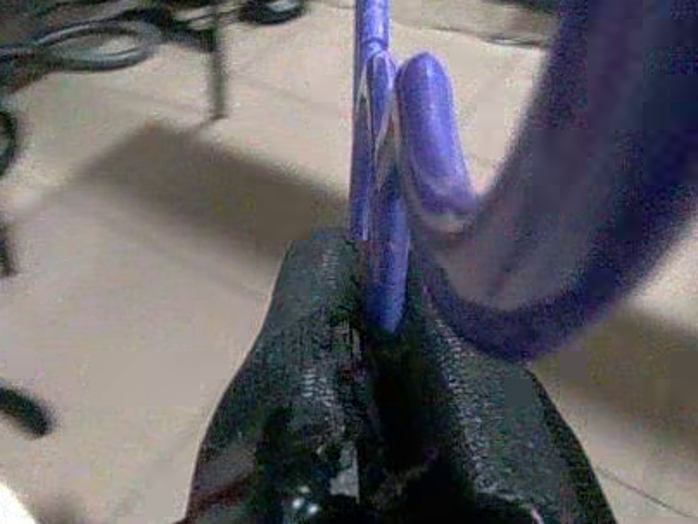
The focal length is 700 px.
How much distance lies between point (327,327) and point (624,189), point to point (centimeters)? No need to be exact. 3 centimeters
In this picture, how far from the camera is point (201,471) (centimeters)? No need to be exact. 6 centimeters
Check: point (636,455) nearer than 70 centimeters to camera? Nope
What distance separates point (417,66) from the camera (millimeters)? 75 millimeters
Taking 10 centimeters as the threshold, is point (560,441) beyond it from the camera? Nope
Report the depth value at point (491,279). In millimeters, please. 64 millimeters
